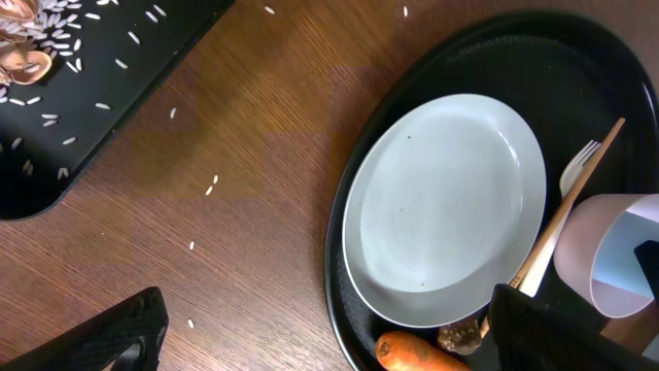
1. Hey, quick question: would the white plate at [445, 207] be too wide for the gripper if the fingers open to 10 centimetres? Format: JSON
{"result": true}
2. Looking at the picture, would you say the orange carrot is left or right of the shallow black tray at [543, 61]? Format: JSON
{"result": "left"}
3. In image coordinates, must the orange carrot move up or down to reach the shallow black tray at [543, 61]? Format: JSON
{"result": "up"}
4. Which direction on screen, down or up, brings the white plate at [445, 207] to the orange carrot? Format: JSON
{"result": "down"}
